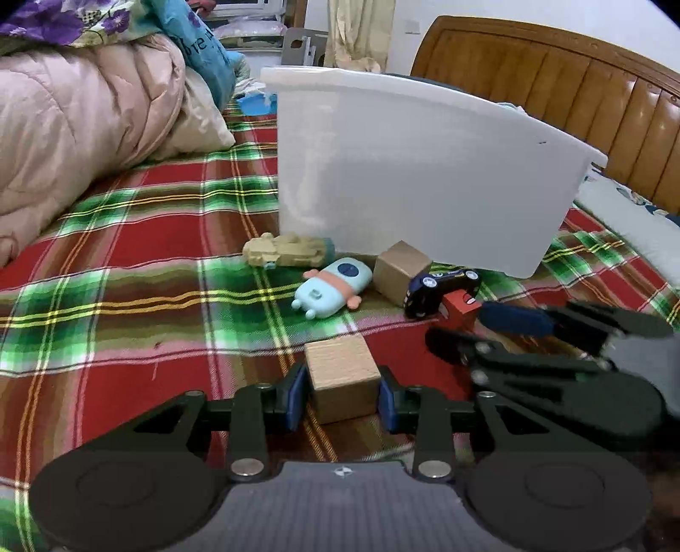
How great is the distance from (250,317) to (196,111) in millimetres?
370

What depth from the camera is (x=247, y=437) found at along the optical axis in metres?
0.071

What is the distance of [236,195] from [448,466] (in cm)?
31.7

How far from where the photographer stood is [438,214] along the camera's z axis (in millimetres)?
219

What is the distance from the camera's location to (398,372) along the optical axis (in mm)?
168

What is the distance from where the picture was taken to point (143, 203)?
27.5 centimetres

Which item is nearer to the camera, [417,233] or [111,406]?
[111,406]

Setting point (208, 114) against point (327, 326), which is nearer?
point (327, 326)

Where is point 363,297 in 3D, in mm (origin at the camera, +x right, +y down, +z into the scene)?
(16, -3, 214)

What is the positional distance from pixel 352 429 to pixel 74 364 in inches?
6.44

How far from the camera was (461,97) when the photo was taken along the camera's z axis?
15.1 cm

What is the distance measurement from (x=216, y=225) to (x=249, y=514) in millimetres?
253

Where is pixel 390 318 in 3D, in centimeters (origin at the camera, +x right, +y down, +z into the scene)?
(3.2, 1.1, 20.2)

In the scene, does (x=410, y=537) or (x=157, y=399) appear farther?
(x=157, y=399)

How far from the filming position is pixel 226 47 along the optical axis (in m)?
1.420

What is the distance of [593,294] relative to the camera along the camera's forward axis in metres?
0.262

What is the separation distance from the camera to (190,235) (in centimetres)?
24.0

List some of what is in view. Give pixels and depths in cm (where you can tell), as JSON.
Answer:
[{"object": "pillow", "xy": [628, 216]}, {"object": "plaid blanket", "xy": [127, 276], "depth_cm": 19.2}, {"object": "small red block", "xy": [460, 307], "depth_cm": 18.9}, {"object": "wooden headboard", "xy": [552, 85], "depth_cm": 71.5}, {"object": "dark toy car", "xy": [440, 286], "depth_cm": 19.4}, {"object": "light blue figure toy", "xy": [334, 289], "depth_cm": 20.0}]
